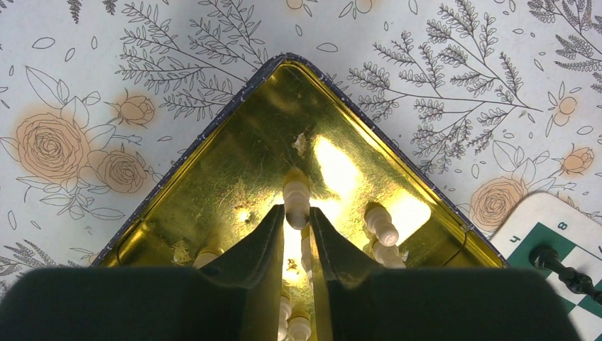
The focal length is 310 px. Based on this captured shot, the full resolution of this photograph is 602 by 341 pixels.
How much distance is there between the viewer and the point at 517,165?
0.630 feet

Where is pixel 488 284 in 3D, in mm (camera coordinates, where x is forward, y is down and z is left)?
(33, 12, -20)

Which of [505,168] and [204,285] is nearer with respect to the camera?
[204,285]

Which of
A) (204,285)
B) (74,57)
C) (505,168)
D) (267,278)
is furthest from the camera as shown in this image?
(505,168)

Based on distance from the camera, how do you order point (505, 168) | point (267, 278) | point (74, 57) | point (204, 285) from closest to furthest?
point (204, 285) < point (267, 278) < point (74, 57) < point (505, 168)

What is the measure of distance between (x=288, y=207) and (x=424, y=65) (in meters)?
0.111

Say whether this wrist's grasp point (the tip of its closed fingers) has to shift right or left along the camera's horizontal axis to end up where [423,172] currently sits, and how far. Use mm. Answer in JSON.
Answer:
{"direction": "right", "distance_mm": 78}

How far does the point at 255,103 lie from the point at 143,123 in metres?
0.067

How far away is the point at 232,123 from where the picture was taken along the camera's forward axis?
169mm

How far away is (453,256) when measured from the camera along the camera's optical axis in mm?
206

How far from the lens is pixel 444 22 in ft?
0.543

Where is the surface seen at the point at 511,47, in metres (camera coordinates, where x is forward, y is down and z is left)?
(0.171, -0.072, -0.118)

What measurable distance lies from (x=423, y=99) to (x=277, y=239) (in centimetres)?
12.8

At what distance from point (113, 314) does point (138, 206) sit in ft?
0.586

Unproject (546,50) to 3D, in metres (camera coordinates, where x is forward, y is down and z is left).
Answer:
(0.172, -0.071, -0.139)

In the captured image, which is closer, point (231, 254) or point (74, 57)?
point (231, 254)

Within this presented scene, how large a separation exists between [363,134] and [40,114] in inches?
7.21

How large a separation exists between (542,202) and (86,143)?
287 millimetres

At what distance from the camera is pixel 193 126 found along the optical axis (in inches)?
6.92

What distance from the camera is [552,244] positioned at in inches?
8.19

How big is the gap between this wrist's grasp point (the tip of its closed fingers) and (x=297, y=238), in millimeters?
48

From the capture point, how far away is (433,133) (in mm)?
183

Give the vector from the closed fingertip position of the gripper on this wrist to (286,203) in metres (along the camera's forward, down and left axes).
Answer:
(0.005, -0.004, 0.006)

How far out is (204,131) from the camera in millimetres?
172

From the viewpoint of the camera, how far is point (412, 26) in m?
0.165

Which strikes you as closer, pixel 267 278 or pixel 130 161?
pixel 267 278

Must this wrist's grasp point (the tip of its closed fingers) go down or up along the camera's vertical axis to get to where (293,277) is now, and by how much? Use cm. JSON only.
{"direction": "down", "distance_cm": 5.0}
